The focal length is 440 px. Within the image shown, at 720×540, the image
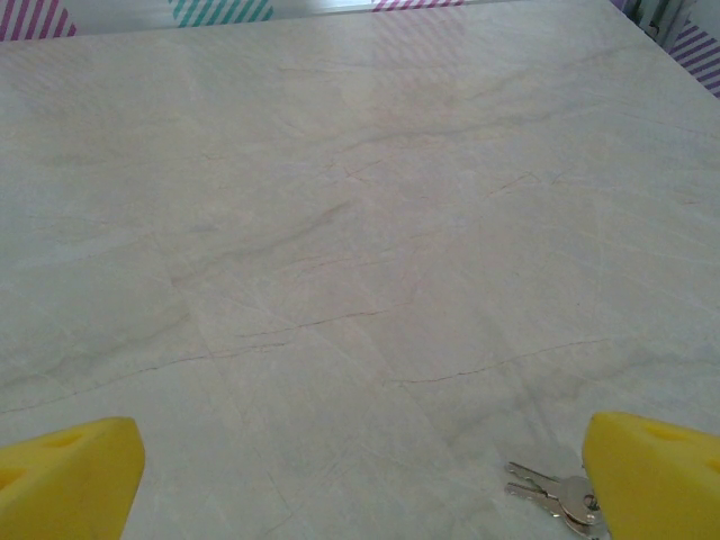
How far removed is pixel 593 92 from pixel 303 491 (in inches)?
11.64

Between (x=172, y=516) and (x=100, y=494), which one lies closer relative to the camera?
(x=100, y=494)

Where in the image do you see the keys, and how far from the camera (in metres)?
[557,492], 0.142 metres

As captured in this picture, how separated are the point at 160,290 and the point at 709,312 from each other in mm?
236

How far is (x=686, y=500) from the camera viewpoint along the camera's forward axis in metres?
0.07

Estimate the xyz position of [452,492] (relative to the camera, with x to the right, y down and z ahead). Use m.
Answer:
(0.032, 0.072, 0.143)

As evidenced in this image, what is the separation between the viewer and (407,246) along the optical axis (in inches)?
8.30

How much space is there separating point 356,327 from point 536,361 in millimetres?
72

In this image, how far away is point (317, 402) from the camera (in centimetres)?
16.5

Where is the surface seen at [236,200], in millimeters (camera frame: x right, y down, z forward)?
(-63, -38, 237)

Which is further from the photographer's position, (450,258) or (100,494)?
(450,258)

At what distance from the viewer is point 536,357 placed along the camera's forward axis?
6.77 inches

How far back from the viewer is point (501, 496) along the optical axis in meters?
0.14

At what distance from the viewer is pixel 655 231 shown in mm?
210

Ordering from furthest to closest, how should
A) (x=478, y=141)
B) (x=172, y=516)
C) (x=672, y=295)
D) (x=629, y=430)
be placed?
(x=478, y=141) > (x=672, y=295) > (x=172, y=516) > (x=629, y=430)

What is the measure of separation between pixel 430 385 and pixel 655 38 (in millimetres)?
416

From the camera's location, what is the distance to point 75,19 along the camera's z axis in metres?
0.38

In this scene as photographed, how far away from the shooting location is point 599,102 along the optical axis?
28.1 cm
